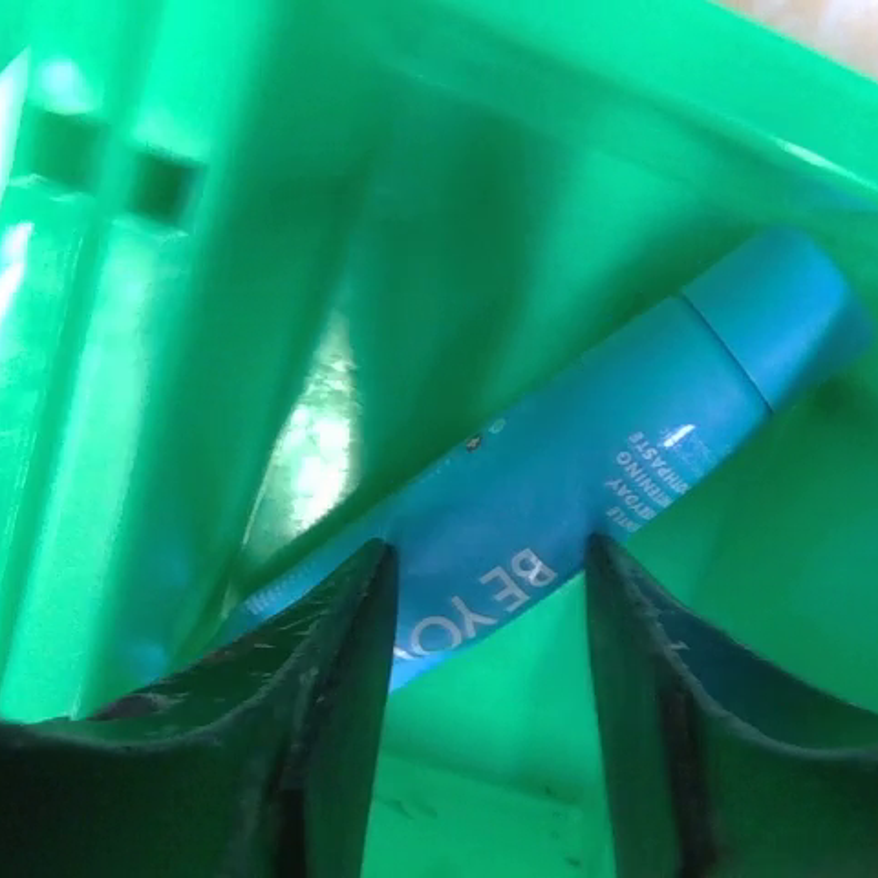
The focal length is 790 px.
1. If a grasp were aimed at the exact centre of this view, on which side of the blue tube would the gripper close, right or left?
Left.
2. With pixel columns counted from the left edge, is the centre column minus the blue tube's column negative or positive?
Negative.
